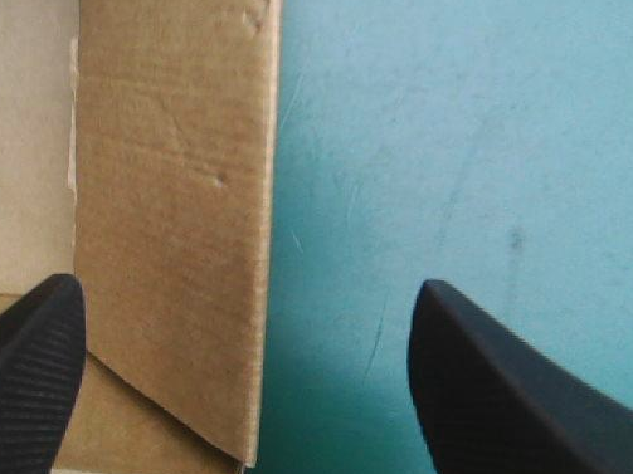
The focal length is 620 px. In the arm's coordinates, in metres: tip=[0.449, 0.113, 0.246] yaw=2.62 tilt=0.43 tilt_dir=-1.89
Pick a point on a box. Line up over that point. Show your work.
Box: at (59, 52)
Where the gripper would land: (259, 289)
Error right in the picture ≈ -0.099 m
Error up in the picture ≈ 0.086 m
Picture right, in the arm's axes = (cos(yaw), sin(yaw)) = (cos(2.62), sin(2.62)) = (-0.867, 0.498)
Picture up, in the arm's axes = (-sin(yaw), cos(yaw)) = (-0.498, -0.867)
Move = error right · picture right + error up · picture up = -0.099 · (-0.867, 0.498) + 0.086 · (-0.498, -0.867) = (0.043, -0.124) m
Goal = tip + move = (0.449, 0.113) + (0.043, -0.124) = (0.492, -0.011) m
Distance to move = √(0.043² + (-0.124)²) = 0.131 m
Already lined up (within 0.02 m)? 0.131 ≥ 0.02, so no
